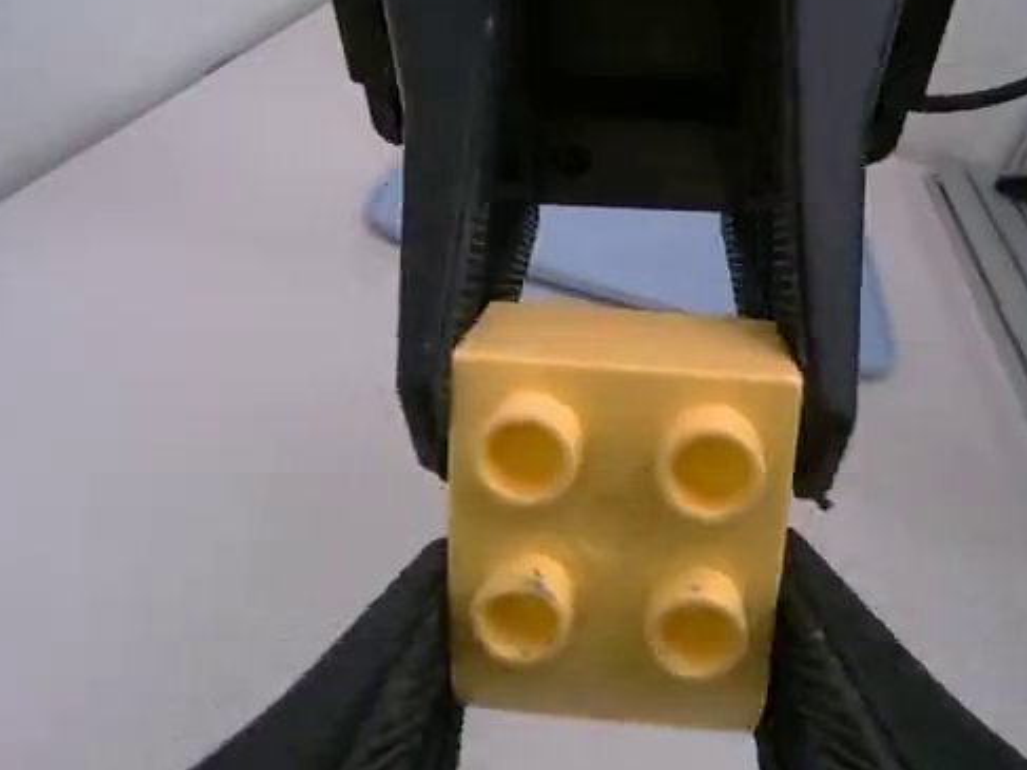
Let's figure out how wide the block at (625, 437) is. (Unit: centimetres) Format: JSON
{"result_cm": 3.2}
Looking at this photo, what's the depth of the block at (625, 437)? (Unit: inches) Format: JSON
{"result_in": 2.9}
